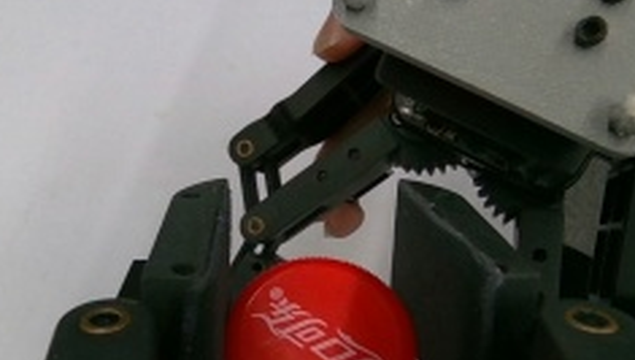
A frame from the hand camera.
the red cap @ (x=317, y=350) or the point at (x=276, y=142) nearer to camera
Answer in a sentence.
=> The red cap @ (x=317, y=350) and the point at (x=276, y=142) differ in depth, and the closer of them is the red cap @ (x=317, y=350).
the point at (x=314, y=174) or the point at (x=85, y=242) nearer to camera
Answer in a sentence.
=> The point at (x=314, y=174) and the point at (x=85, y=242) differ in depth, and the closer of them is the point at (x=314, y=174).
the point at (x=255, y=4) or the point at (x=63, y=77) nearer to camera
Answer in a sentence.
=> The point at (x=255, y=4) and the point at (x=63, y=77) differ in depth, and the closer of them is the point at (x=63, y=77).
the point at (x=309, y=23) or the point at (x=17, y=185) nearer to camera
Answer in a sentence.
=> The point at (x=309, y=23) and the point at (x=17, y=185) differ in depth, and the closer of them is the point at (x=17, y=185).
